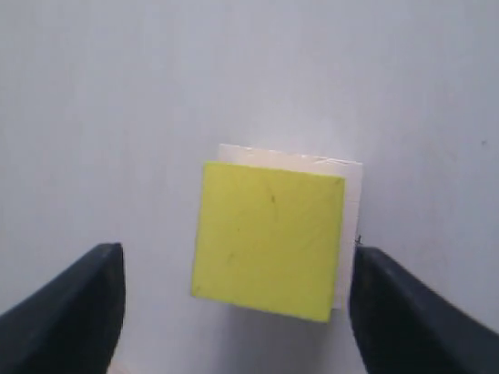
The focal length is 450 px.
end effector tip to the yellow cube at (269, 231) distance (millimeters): 69
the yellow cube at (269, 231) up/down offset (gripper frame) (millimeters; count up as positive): -22
